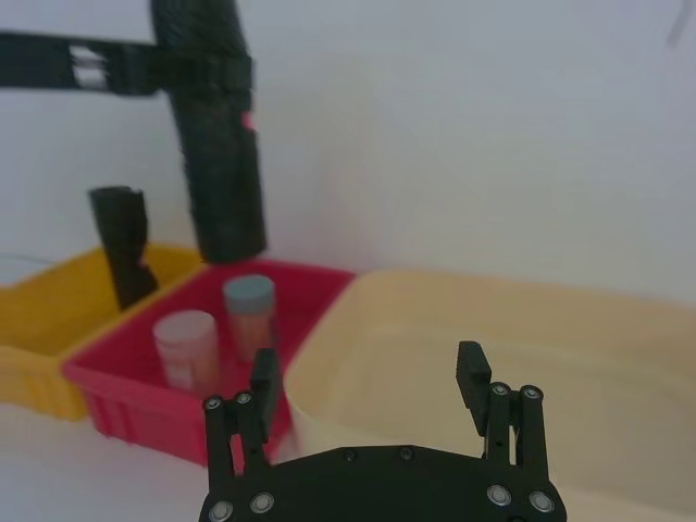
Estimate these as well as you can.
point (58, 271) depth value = 53.0 centimetres
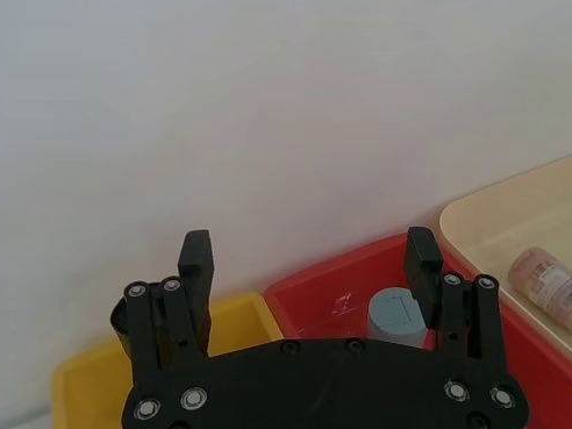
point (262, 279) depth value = 45.6 centimetres
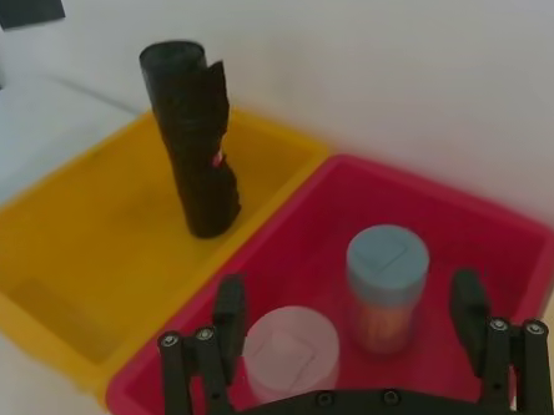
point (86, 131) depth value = 59.5 centimetres
